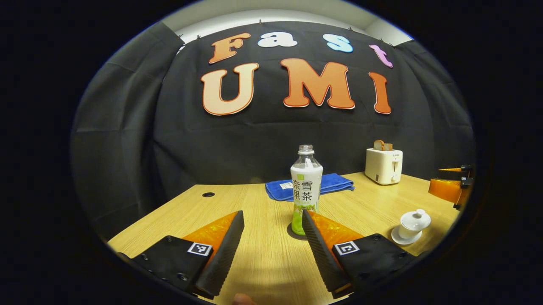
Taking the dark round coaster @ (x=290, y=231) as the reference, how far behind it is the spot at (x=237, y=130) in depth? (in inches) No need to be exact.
15
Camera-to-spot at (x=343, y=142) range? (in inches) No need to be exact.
25
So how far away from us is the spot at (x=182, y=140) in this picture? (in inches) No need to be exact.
26
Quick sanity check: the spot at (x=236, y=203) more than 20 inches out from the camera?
No.
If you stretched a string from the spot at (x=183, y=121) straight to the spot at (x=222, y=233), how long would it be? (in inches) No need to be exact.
32
